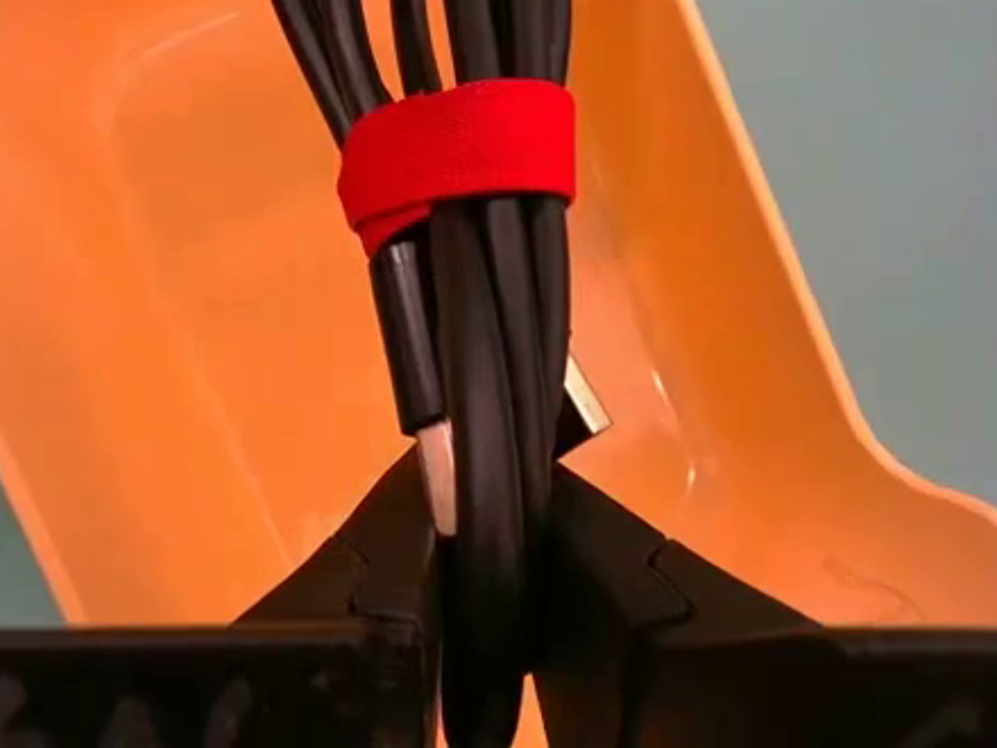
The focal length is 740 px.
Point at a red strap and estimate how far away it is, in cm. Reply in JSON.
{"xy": [456, 148], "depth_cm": 7.9}
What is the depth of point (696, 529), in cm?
19.4
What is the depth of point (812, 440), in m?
0.16
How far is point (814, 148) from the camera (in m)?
0.21
